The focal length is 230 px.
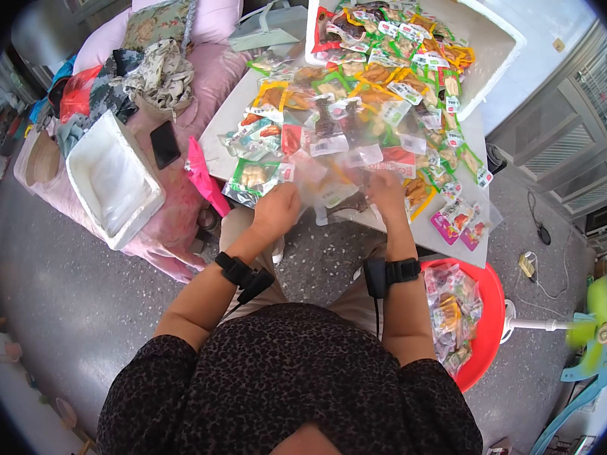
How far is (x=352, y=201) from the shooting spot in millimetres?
459

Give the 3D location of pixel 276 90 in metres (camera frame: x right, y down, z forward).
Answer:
(-0.070, -0.336, 0.498)

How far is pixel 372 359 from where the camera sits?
228 millimetres

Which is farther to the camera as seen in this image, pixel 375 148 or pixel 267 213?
pixel 375 148

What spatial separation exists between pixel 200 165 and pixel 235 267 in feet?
0.932

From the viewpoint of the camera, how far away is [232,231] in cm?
49.5

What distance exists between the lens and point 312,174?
46.1 centimetres

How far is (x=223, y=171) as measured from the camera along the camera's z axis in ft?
1.613

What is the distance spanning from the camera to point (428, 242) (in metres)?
0.470

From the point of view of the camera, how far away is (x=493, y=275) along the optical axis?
0.753 m

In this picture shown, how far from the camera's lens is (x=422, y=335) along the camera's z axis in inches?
11.93

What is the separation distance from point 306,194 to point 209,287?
0.835 ft

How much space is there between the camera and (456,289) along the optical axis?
2.692 feet

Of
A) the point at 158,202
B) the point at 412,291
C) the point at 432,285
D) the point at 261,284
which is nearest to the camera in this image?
the point at 412,291

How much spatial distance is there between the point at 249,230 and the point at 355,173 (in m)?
0.256

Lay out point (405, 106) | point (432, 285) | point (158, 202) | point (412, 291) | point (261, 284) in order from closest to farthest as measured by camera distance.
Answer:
point (412, 291)
point (261, 284)
point (405, 106)
point (158, 202)
point (432, 285)

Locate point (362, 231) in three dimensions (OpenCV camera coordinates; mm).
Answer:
(243, 17, 940)

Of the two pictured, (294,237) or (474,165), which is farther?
(294,237)

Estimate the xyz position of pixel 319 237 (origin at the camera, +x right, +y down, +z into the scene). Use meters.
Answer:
(0.066, 0.039, 0.946)

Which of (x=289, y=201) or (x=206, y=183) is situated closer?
(x=289, y=201)

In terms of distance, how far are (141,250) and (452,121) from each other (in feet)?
3.110

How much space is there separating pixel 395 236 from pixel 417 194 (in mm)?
186

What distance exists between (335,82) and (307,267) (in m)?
0.670
